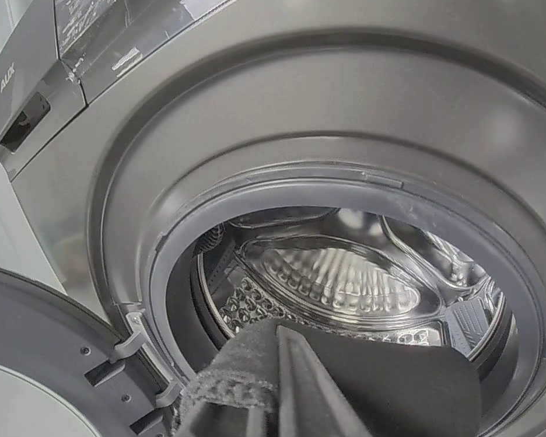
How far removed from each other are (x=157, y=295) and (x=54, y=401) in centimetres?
15.8

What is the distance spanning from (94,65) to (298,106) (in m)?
0.142

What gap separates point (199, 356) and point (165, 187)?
0.639 feet

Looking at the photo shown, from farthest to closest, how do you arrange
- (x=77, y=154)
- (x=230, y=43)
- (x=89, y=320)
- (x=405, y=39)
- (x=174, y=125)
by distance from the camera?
(x=89, y=320) → (x=77, y=154) → (x=174, y=125) → (x=230, y=43) → (x=405, y=39)

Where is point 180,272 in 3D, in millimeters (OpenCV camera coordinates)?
(-80, 48, 260)

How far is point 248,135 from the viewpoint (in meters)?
0.166

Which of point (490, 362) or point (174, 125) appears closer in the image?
point (174, 125)

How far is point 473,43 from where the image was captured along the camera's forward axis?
102 mm

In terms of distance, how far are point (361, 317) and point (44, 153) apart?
53.6cm

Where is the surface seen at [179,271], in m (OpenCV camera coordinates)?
(-0.080, 0.047, 0.256)

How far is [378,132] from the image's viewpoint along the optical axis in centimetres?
14.1

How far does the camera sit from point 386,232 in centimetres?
46.4

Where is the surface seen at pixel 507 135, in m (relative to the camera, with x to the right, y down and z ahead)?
(0.110, -0.035, 0.117)

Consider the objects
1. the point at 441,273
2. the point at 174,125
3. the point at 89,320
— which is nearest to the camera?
the point at 174,125

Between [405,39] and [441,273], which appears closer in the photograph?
[405,39]

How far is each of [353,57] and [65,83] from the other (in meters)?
0.202

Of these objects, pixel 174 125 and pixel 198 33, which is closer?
pixel 198 33

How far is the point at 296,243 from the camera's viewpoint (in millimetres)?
540

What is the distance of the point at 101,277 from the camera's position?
0.923 ft

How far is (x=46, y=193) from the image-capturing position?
254 mm

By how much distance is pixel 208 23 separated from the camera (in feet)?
0.435

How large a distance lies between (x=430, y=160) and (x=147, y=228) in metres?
0.204

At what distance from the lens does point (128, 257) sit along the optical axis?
0.845 feet
